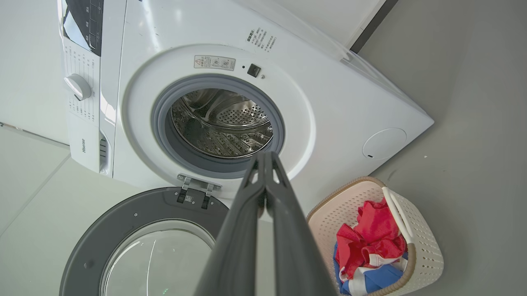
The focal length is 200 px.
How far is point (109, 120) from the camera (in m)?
0.48
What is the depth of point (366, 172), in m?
0.61
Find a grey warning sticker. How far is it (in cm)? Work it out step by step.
Location: (213, 62)
Opposite edges: (194, 61), (234, 64)
Span in the image = √((234 − 194)² + (64 − 61)²) = 40 px
Real span ≈ 8.2 cm
Depth = focal length × real span / span in the image = 200 × 8.2 / 40 = 41.0 cm
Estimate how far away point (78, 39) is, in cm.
37.1
